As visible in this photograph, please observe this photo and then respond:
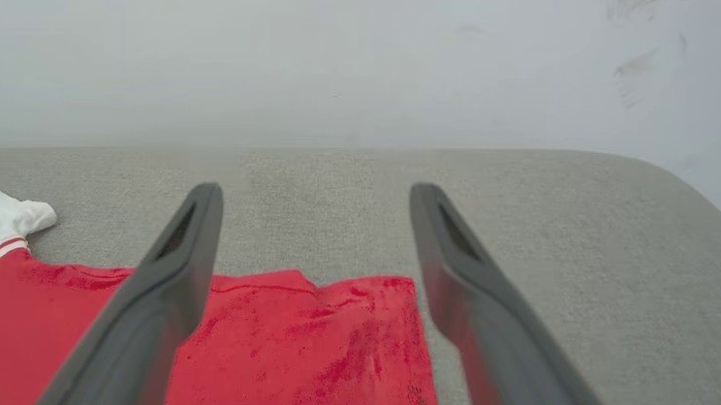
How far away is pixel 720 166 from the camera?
0.698 meters

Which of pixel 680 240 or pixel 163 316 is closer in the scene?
pixel 163 316

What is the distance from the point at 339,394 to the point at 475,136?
494 millimetres

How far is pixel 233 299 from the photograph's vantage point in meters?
0.295

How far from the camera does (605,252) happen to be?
35.8 cm

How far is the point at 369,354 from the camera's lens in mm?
272

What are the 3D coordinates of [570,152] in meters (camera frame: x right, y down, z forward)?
(0.214, -0.052, 0.510)

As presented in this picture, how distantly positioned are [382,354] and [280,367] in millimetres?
57

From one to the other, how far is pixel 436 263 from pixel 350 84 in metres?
0.567

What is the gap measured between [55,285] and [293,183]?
0.657 feet

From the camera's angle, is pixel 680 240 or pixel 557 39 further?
pixel 557 39

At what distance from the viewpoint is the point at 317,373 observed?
26.0 cm

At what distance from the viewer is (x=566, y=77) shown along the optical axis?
62.4 cm

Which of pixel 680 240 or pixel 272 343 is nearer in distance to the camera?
pixel 272 343

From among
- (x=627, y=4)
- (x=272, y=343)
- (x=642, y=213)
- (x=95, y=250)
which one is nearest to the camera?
(x=272, y=343)

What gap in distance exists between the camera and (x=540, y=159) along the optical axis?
1.580 feet

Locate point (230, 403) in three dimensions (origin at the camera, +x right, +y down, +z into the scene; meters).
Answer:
(-0.068, 0.104, 0.247)

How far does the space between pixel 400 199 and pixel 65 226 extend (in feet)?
0.899

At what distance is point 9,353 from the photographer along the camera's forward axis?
0.861 feet

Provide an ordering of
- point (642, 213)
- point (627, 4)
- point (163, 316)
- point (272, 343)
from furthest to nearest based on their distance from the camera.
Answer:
point (627, 4), point (642, 213), point (272, 343), point (163, 316)

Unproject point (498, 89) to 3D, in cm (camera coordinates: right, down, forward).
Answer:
(17.9, -14.9, 63.4)

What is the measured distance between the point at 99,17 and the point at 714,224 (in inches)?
27.54

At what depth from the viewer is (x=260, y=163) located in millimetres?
455
